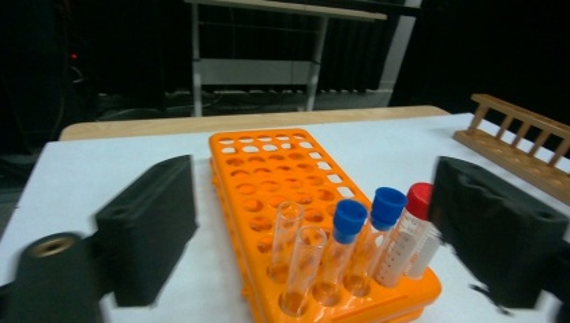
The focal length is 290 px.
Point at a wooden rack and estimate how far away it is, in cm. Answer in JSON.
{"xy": [537, 171], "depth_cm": 43.6}
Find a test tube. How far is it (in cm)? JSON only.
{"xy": [351, 211], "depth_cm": 14.9}
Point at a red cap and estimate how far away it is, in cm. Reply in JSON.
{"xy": [420, 190], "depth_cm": 15.8}
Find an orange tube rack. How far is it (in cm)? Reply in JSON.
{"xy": [273, 167], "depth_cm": 29.4}
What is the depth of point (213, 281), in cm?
23.0
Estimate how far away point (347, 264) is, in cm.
16.6
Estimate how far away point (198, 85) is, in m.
1.668
